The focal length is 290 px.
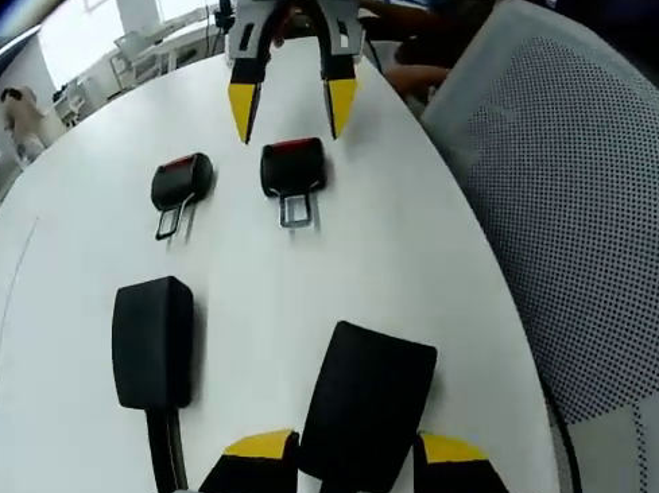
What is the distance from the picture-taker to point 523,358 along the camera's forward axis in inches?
5.30

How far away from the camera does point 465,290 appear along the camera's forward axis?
163 millimetres

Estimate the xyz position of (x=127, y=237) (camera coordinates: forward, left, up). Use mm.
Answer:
(211, 183, 16)

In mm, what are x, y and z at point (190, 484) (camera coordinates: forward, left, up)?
(105, 85, -129)

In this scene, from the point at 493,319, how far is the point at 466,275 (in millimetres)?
34

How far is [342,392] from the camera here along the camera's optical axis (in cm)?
10.8

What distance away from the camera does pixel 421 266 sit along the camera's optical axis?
0.17 meters

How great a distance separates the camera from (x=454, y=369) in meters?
0.14

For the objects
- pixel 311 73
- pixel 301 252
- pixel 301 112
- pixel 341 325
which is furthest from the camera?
pixel 311 73

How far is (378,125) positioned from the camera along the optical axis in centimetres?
27.1

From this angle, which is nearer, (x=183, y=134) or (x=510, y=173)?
(x=510, y=173)

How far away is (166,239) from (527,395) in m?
0.28

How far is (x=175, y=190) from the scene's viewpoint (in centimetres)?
20.7

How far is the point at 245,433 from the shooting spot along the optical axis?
124mm

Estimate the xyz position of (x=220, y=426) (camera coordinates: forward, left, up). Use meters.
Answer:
(0.126, 0.063, -0.096)

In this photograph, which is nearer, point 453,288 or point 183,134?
point 453,288

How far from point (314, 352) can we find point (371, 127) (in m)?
0.22

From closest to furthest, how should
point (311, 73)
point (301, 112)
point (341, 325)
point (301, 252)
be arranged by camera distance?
point (341, 325)
point (301, 252)
point (301, 112)
point (311, 73)

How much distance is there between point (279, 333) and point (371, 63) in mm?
446

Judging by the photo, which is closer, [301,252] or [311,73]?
[301,252]

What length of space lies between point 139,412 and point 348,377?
141 millimetres

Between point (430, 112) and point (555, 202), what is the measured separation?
0.17 metres

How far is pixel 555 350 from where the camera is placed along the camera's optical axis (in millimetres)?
140
